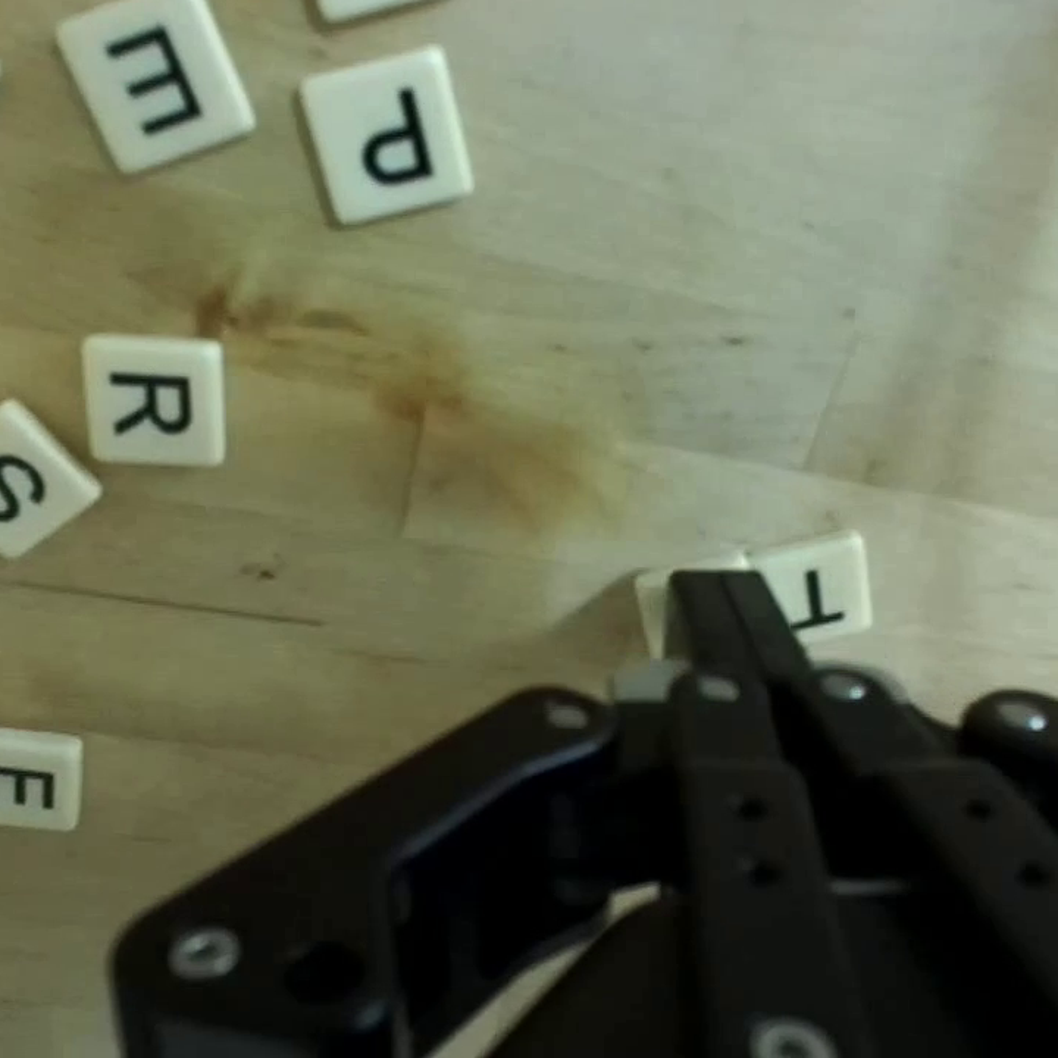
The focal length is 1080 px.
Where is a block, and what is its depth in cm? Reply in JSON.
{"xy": [381, 105], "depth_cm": 13.8}
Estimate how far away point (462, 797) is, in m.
0.10
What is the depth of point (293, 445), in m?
0.16
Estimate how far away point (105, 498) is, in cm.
16.4
